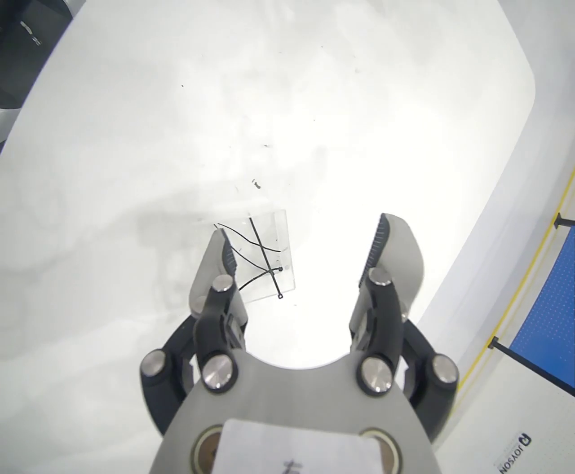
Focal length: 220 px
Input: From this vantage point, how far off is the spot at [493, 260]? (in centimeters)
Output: approximately 177.6 centimeters
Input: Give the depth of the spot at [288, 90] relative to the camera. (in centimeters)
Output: approximately 22.2 centimeters
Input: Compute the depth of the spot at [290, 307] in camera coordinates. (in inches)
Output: approximately 11.2 inches
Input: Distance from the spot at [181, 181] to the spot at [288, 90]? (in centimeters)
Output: approximately 14.6 centimeters
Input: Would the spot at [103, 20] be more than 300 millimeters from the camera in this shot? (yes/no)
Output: no
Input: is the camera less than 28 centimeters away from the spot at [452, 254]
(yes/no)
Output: no
